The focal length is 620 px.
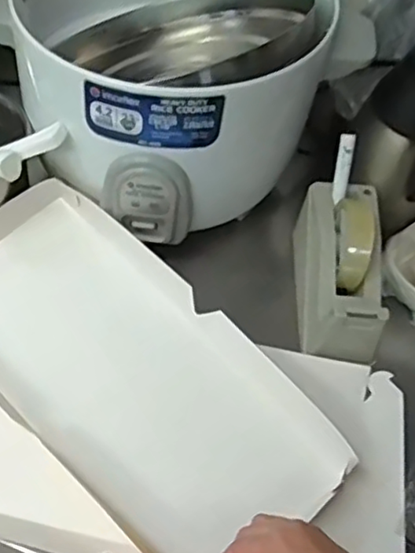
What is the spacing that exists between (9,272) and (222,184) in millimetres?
257

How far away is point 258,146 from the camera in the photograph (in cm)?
71.7

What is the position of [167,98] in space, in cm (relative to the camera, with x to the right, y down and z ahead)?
(-4.0, -16.1, 60.5)

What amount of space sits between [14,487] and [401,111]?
58.4 centimetres

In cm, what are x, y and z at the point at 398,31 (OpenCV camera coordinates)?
(21.2, -27.1, 79.4)

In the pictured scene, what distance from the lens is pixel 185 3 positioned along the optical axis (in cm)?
82.6

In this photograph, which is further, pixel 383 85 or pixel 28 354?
pixel 383 85

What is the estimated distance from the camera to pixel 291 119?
756 mm

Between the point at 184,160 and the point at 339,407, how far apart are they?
0.304 m

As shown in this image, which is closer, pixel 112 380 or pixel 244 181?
pixel 112 380

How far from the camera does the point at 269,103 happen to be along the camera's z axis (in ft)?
2.213

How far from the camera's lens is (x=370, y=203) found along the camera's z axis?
74.6cm

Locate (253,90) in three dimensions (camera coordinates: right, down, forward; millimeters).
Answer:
(40, -174, 643)

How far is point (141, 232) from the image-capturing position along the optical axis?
716 mm

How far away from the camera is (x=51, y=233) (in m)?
0.708

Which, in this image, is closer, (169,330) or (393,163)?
(169,330)

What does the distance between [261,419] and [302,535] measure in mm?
166

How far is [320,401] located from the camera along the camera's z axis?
0.658 m

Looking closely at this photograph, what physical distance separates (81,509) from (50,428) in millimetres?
101

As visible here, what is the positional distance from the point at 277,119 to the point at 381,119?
127 mm

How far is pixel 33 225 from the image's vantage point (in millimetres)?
714
